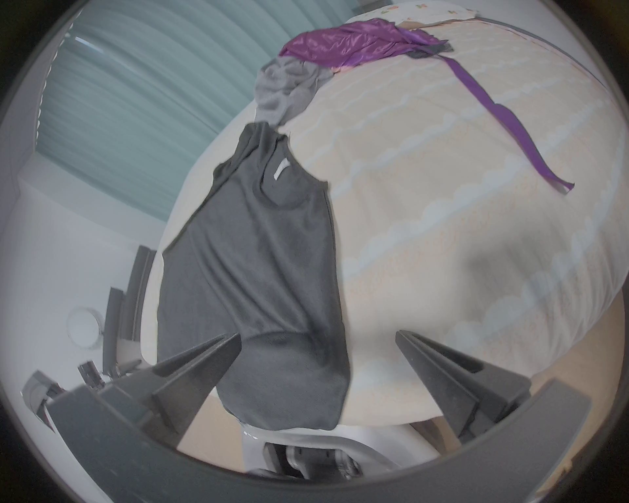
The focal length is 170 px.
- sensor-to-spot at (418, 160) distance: 5 in.
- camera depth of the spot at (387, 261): 4 in.
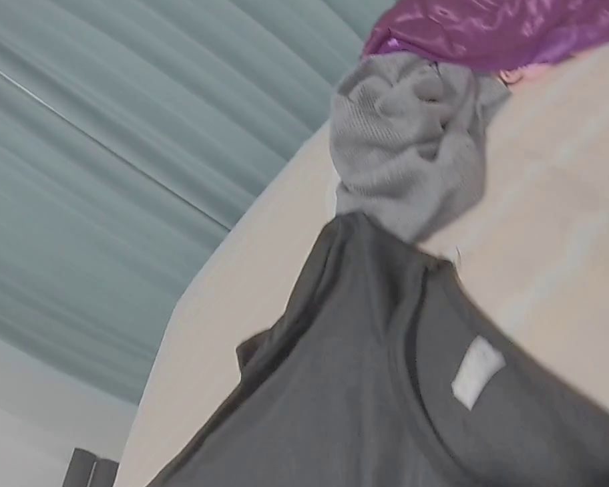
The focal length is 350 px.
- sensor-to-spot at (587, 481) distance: 3 in.
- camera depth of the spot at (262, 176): 63 in.
